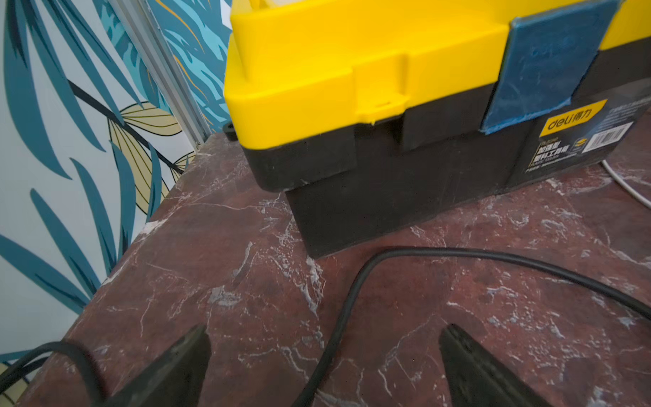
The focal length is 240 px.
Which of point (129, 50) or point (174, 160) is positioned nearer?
point (129, 50)

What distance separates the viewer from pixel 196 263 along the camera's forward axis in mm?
239

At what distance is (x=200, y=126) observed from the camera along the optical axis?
44.5 cm

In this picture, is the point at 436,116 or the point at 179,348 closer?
the point at 179,348

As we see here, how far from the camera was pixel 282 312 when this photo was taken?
0.193 metres

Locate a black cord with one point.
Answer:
(463, 254)

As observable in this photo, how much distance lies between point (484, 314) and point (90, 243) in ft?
1.346

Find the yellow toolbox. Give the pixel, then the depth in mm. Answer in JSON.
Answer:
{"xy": [351, 59], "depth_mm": 111}

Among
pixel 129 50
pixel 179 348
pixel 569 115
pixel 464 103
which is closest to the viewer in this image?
pixel 179 348

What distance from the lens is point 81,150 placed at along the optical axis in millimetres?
277

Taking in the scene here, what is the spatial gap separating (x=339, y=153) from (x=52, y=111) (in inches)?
12.99

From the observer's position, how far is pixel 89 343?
0.658 ft

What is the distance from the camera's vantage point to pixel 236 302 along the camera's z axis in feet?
0.673

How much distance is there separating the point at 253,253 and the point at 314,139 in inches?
6.05

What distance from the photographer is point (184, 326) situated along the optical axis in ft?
0.648

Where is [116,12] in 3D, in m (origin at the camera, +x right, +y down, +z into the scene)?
(-0.285, -0.244, 0.318)

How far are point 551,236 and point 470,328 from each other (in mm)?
111

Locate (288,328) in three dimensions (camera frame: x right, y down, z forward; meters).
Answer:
(-0.029, 0.089, 0.184)

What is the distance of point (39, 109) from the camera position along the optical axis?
9.48 inches
